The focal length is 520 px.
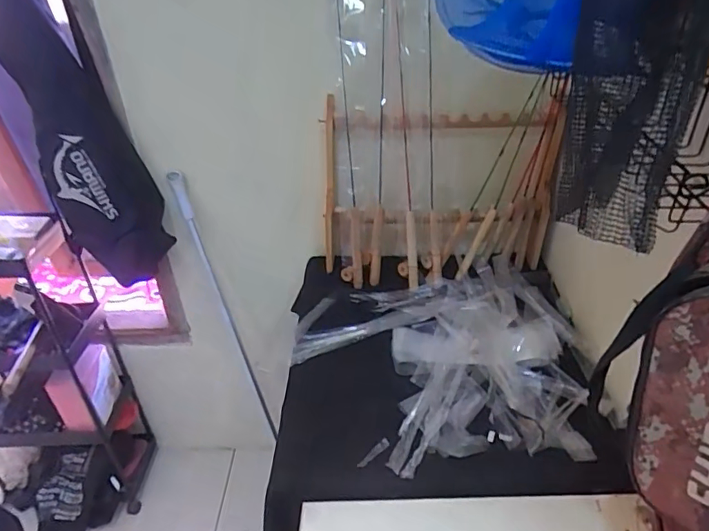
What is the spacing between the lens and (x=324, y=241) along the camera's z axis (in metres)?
1.196

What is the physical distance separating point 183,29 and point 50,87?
1.133 feet

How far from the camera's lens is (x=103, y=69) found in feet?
3.247

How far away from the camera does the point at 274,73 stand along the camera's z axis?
1097 mm

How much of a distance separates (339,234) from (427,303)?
0.262 m

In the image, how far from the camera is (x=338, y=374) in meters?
0.915

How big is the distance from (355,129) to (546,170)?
1.322 ft

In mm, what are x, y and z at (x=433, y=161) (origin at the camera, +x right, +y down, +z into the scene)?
(162, -212, 1069)

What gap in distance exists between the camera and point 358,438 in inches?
31.36

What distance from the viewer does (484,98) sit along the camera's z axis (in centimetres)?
97.7

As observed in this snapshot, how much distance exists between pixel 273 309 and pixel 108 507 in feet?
2.604

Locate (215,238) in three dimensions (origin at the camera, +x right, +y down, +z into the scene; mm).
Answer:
(-355, -70, 1374)

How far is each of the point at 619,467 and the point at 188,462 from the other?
124.4 centimetres

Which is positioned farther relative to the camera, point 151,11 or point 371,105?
point 151,11

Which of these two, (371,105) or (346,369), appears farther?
(371,105)

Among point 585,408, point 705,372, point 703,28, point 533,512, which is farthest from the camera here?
point 585,408

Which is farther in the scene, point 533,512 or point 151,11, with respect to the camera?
point 151,11

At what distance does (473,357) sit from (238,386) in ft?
2.381

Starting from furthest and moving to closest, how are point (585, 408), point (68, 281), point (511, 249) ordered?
point (68, 281) → point (511, 249) → point (585, 408)

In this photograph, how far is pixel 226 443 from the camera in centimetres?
156.8

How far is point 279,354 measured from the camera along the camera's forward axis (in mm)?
1401

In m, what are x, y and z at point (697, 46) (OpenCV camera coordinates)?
(0.285, -0.182, 0.424)

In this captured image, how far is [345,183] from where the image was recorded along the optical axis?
1034mm
